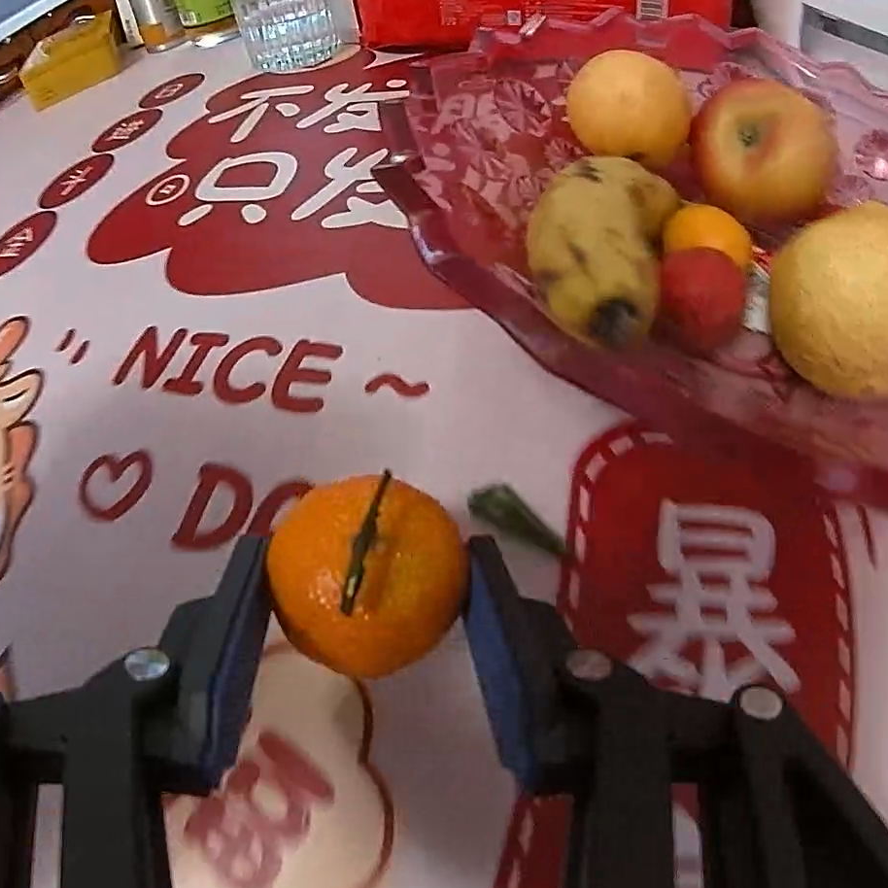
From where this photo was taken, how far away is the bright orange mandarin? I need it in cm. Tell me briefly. Estimated at 9.8 centimetres.
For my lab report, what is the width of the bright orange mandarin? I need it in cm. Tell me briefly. Something like 3.7 centimetres.
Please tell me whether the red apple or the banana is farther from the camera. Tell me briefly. The red apple is the more distant one.
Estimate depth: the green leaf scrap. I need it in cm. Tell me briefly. Looks like 16.6 centimetres.
